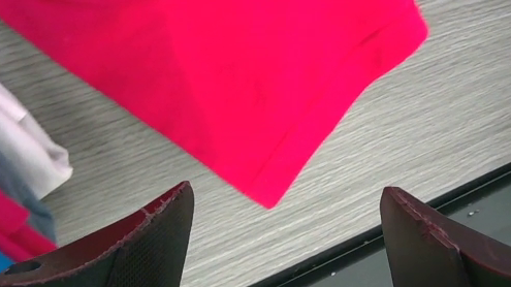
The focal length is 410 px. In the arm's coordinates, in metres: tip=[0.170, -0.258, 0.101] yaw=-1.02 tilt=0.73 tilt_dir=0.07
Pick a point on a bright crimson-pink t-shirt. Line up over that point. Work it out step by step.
Bright crimson-pink t-shirt: at (234, 17)
Spot straight below the gripper: (231, 139)
Gap right in the picture: about 0.003 m
Gap up in the picture: about 0.066 m
Picture right, in the arm's axes = (cos(yaw), sin(yaw)) = (cos(-1.02), sin(-1.02)) = (0.523, -0.852)
Picture up, in the arm's axes = (-sin(yaw), cos(yaw)) = (0.852, 0.523)
Move = gap right * picture right + gap up * picture up = 0.003 * (0.523, -0.852) + 0.066 * (0.852, 0.523) = (0.058, 0.032) m
Goal = tip + move = (0.170, -0.258) + (0.058, 0.032) = (0.228, -0.226) m
Length of the move = sqrt(0.058^2 + 0.032^2) = 0.066 m
Lined up before moving (within 0.02 m)? 0.066 >= 0.02, so no
